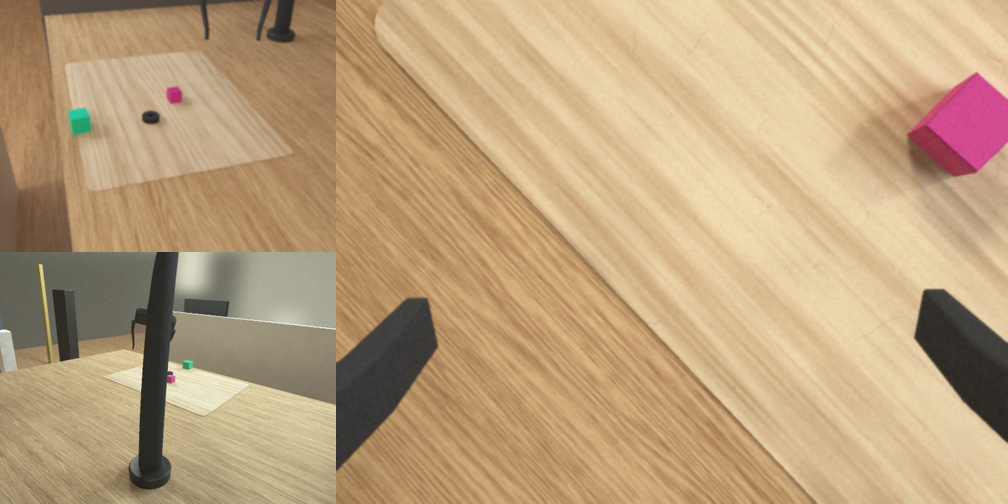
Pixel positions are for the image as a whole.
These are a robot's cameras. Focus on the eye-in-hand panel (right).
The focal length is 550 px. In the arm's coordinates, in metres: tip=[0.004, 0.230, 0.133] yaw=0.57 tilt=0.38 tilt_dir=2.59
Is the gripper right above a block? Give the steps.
Block: pixel (965, 127)
Where the gripper would land: (724, 260)
Gap right in the image ~ 0.101 m
Gap up in the image ~ 0.057 m
Image right, in the arm's axes = (cos(yaw), sin(yaw)) = (cos(0.57), sin(0.57)) = (0.842, 0.540)
Image up, in the arm's axes = (-sin(yaw), cos(yaw)) = (-0.540, 0.842)
Move = gap right * image right + gap up * image up = 0.101 * (0.842, 0.540) + 0.057 * (-0.540, 0.842) = (0.054, 0.103) m
New position = tip + move = (0.004, 0.230) + (0.054, 0.103) = (0.058, 0.333) m
Distance to move = sqrt(0.054**2 + 0.103**2) = 0.116 m
Lined up (within 0.02 m)? 0.116 >= 0.02, so no
